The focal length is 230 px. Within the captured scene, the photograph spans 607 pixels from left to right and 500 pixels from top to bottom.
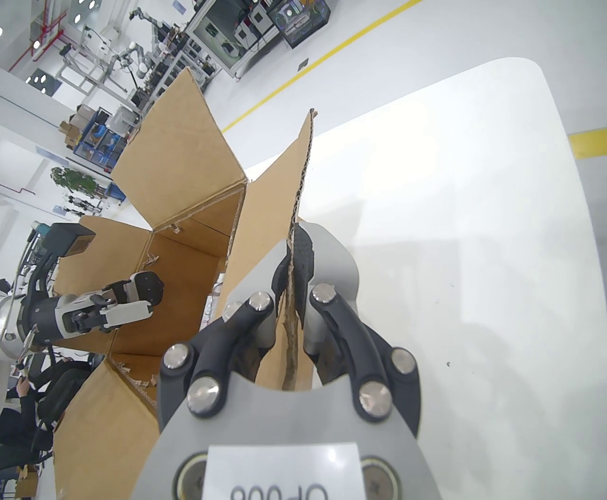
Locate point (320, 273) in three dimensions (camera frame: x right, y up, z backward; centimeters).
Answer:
(1.1, -1.4, -9.6)

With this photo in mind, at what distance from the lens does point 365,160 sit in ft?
1.174

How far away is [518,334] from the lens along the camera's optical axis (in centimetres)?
17.5

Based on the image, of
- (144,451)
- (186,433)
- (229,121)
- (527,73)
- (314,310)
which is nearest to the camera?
(186,433)

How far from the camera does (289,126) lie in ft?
5.914

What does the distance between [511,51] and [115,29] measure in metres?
7.077

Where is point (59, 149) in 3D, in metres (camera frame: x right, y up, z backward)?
(-5.484, 2.094, -4.999)

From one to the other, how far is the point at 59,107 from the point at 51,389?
644.6 centimetres

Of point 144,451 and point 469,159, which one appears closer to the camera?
point 144,451

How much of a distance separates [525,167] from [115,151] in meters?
6.792

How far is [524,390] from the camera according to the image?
0.159 m

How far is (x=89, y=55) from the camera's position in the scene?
4.473 meters

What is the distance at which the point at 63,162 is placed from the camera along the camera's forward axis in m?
5.205

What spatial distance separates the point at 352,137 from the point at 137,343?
50.4 cm

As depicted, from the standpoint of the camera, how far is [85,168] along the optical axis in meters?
5.358

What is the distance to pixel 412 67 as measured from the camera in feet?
3.883

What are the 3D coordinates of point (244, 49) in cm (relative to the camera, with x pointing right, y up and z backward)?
(-63.6, 247.3, -287.5)

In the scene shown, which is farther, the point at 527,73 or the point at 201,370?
the point at 527,73

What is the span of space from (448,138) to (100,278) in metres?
0.545

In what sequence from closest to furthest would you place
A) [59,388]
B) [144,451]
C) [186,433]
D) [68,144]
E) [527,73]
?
[186,433], [144,451], [527,73], [59,388], [68,144]

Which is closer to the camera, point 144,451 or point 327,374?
point 327,374

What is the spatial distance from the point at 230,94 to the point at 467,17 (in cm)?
299.9

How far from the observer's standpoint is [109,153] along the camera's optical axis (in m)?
5.128
